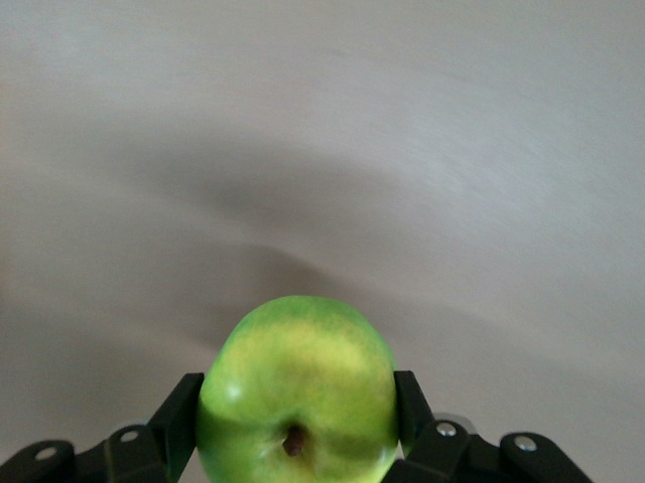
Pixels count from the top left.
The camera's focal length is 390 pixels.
**How far does the apple located at (297, 367) lie from the point of view of this shot in centimeters? Tell me briefly.**
Seen from the camera, the apple located at (297, 367) lies at a depth of 12.9 cm.

**How far does the point at (590, 221) lie from the point of view of this shot in centimeters? Tell me briefly.**
Seen from the camera, the point at (590, 221) lies at a depth of 22.7 cm.

**How far does the point at (424, 86) lie from the point of view of this shot in centimeters? Tell me briefly.**
Seen from the camera, the point at (424, 86) lies at a depth of 22.4 cm.

